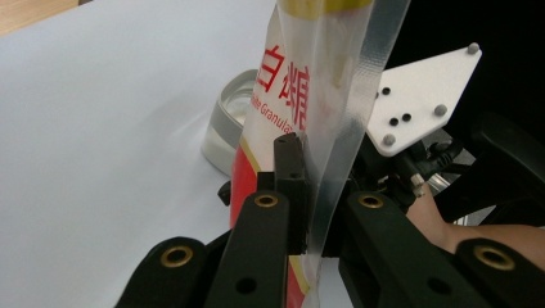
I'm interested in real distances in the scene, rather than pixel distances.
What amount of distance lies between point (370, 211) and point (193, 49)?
0.390m

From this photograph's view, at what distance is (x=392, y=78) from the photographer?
0.159 meters

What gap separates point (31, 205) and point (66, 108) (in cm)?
10.9

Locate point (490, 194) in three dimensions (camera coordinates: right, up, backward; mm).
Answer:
(380, -71, -478)

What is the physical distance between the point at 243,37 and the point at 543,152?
0.505 m

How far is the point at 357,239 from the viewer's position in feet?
0.221

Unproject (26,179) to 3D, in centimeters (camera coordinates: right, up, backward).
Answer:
(-22.8, -2.4, -25.7)

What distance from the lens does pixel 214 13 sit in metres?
0.443

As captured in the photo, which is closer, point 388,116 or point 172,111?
point 388,116

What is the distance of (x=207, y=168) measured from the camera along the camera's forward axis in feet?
1.066

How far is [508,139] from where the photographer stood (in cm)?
42.5

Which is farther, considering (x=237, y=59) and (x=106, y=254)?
(x=237, y=59)

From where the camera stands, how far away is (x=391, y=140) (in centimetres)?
14.2

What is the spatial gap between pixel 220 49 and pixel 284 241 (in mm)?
403

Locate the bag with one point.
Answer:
[332, 76]

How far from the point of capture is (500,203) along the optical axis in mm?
481

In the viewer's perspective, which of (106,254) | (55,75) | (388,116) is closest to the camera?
(388,116)

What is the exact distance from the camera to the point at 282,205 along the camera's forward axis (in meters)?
0.074
